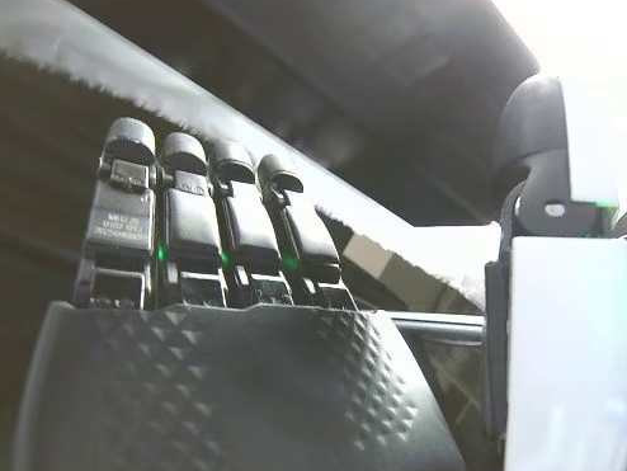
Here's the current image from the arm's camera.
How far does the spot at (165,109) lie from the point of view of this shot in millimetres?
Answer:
428
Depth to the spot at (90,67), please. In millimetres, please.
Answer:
396
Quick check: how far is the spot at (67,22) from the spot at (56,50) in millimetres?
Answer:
25
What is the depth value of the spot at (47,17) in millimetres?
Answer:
365
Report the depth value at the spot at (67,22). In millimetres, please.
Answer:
373
